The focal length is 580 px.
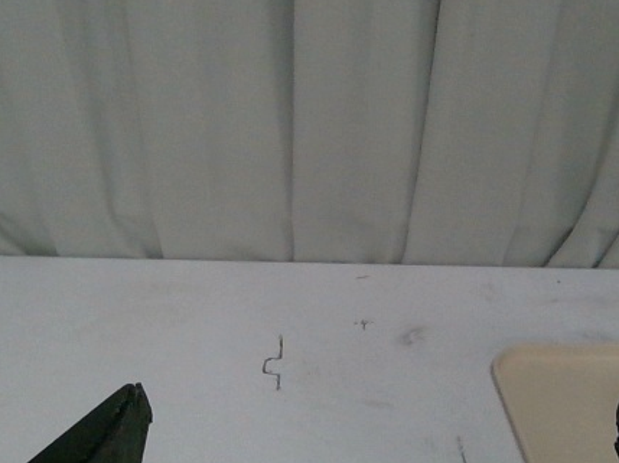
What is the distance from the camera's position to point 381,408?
437 mm

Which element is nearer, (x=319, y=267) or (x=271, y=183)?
(x=271, y=183)

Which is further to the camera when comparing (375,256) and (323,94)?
(375,256)

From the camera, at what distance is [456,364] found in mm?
484

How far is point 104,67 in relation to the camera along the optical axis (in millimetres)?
512

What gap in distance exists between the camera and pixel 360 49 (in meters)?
0.486

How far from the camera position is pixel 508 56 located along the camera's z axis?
486mm

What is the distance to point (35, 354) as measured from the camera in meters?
0.494

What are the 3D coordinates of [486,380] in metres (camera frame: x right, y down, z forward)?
(0.147, 0.123, 0.466)

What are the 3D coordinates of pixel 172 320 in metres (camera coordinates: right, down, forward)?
(-0.128, 0.084, 0.536)

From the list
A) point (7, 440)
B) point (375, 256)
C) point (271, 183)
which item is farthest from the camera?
point (375, 256)

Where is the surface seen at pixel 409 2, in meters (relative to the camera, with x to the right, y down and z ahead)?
(0.079, -0.182, 0.467)

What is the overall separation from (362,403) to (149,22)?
35.0 cm

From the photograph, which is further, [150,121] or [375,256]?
[375,256]

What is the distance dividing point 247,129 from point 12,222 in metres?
0.285

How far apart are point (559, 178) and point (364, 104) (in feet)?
0.692

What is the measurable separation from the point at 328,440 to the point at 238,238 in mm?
259

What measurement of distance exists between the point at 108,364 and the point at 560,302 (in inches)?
17.01

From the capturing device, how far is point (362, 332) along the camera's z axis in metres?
0.522

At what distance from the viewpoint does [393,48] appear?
486mm

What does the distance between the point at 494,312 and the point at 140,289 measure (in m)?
0.352

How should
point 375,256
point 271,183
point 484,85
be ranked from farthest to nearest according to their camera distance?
point 375,256 > point 271,183 > point 484,85

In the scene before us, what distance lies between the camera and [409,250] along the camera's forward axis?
0.608 metres
